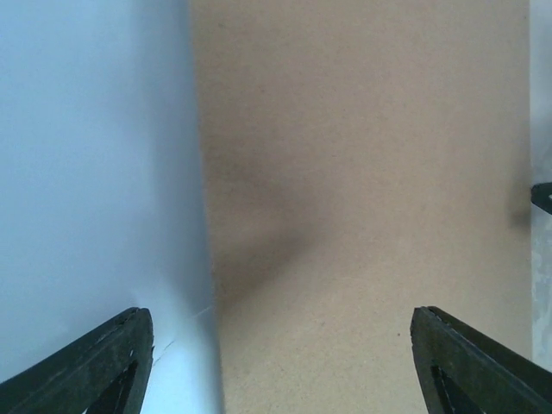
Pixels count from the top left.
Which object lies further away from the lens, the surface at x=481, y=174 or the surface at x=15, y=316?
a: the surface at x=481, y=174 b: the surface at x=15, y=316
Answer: a
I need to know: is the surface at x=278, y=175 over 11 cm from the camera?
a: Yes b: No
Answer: a
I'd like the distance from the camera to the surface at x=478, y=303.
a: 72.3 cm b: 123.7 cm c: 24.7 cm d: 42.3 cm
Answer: c
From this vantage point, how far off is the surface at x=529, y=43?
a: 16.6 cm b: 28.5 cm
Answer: b
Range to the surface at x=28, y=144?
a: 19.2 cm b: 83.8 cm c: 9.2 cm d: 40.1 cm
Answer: c
